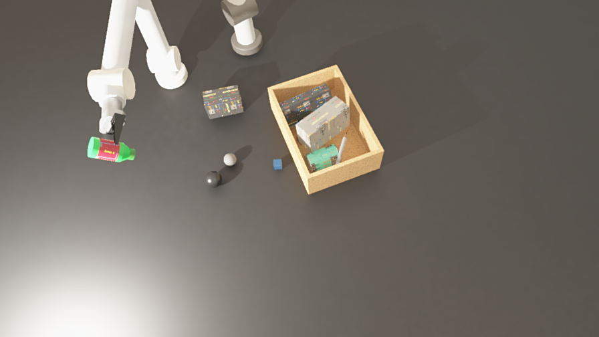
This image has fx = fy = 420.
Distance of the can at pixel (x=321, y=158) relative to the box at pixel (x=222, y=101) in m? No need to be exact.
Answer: Approx. 0.4 m
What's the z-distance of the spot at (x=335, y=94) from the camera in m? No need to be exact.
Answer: Approx. 1.6 m
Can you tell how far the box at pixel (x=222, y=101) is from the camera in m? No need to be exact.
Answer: Approx. 1.5 m
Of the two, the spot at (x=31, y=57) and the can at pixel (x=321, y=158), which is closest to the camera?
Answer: The can at pixel (x=321, y=158)
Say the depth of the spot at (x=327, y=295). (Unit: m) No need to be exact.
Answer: Approx. 1.3 m
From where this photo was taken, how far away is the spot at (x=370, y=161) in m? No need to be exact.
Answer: Approx. 1.4 m
